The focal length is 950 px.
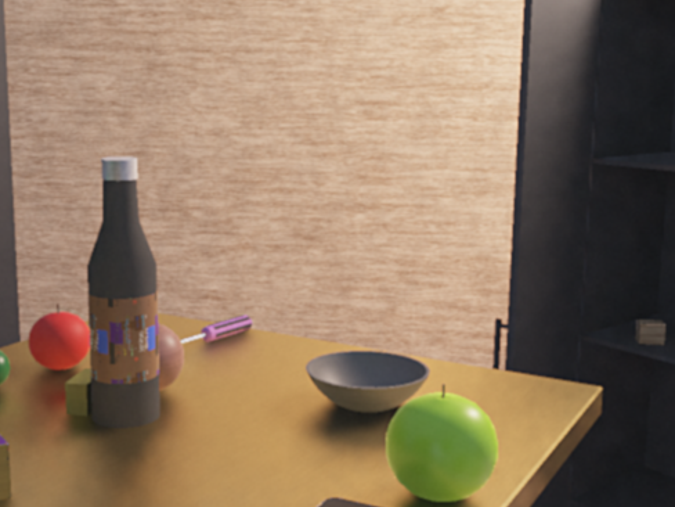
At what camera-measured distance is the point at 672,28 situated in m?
1.735

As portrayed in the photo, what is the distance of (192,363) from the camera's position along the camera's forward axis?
1.003 m

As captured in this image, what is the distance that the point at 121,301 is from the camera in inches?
31.42

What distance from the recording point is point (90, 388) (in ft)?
2.788

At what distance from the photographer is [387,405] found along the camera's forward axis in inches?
33.70

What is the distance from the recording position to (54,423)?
82.7cm

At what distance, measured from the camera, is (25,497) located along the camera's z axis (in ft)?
2.236

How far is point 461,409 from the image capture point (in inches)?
26.67

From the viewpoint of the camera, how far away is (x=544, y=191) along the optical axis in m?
1.511
